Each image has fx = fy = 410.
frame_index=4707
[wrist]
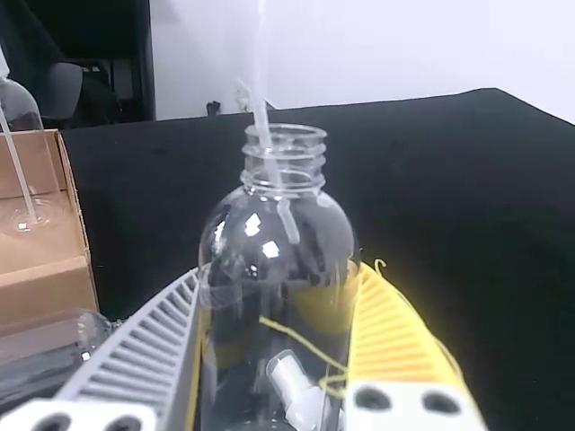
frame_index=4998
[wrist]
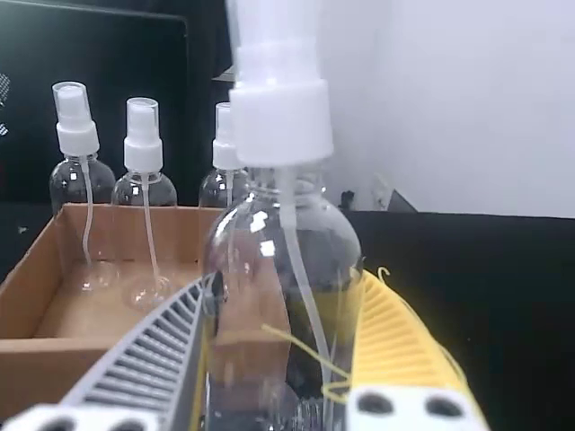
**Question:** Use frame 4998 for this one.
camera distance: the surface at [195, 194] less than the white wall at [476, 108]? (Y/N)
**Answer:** Y

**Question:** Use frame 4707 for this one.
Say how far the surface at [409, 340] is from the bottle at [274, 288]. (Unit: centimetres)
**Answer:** Approximately 3.3cm.

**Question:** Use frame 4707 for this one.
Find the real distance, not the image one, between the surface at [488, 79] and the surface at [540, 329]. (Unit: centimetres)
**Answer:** Around 59.9cm, point to point.

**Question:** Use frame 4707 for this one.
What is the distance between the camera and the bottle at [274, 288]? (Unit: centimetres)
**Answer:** The bottle at [274, 288] sits about 9.8cm away.

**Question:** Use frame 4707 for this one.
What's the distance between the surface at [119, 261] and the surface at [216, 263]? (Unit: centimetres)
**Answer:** 20.5cm or so.

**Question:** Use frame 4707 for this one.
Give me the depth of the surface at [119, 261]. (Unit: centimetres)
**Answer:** Roughly 28.4cm from the viewpoint.

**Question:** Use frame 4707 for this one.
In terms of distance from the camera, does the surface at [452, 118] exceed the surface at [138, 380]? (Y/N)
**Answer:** Y

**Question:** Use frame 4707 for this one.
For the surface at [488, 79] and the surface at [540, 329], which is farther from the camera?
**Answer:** The surface at [488, 79] is farther.

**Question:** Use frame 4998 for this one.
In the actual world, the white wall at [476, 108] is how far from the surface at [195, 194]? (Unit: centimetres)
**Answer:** My estimate is 93.5cm.

